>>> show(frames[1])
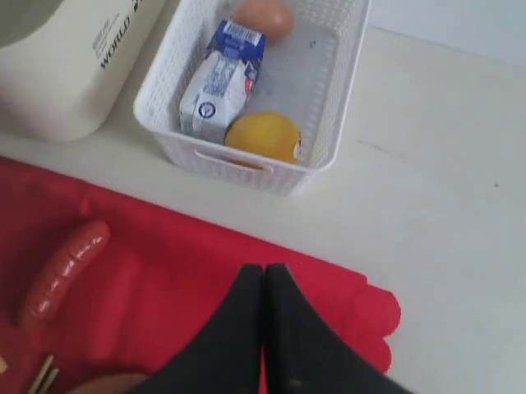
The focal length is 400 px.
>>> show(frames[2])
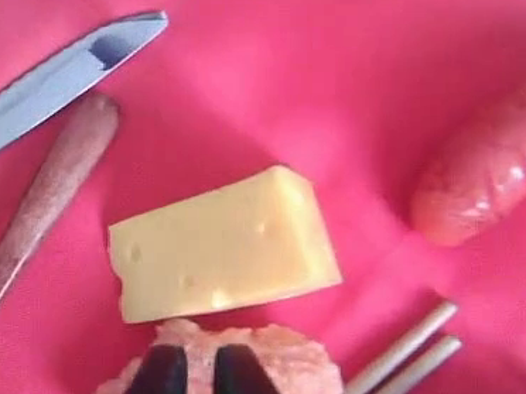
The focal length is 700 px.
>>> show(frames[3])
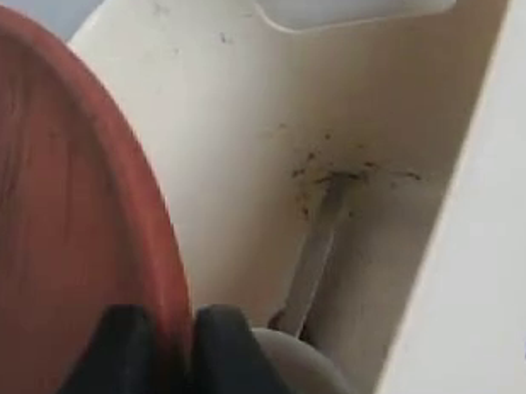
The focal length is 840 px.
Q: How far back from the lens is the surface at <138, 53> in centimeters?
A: 32.8 centimetres
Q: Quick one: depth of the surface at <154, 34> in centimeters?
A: 32.8 centimetres
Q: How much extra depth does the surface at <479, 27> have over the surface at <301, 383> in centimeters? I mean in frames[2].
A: 4.8 centimetres
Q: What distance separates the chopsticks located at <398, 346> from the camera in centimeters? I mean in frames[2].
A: 22.3 centimetres
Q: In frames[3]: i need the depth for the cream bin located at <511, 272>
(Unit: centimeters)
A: 19.2 centimetres
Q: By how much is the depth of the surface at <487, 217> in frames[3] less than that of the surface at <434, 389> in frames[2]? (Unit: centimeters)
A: 4.1 centimetres
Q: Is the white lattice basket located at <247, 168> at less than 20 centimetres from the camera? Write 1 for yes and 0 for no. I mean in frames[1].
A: 0
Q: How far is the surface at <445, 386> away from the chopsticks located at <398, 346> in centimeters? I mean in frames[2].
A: 1.9 centimetres
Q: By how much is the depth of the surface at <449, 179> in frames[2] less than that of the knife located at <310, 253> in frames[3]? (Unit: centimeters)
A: 15.5 centimetres
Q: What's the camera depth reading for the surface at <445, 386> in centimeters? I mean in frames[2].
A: 22.3 centimetres
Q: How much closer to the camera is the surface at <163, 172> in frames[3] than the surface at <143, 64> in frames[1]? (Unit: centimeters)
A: 6.1 centimetres
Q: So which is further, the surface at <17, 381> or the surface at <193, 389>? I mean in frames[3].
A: the surface at <17, 381>
